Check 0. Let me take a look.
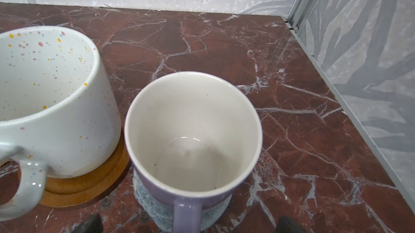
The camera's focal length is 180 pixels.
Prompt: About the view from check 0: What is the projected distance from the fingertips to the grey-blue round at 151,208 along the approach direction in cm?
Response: 5.3 cm in the pointing direction.

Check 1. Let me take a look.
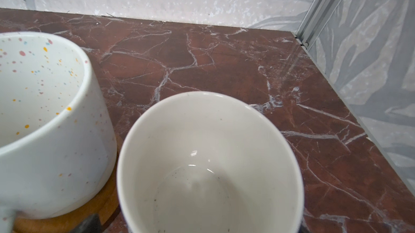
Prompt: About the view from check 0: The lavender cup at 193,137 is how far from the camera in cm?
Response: Looks like 20.5 cm.

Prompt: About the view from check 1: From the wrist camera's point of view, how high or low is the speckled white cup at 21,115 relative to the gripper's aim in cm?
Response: Nudge it 2.7 cm up.

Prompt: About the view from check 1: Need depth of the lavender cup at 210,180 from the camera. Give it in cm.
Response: I'd estimate 16.8 cm.

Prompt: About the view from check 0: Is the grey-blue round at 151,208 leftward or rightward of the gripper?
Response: For the grey-blue round at 151,208, it's left.

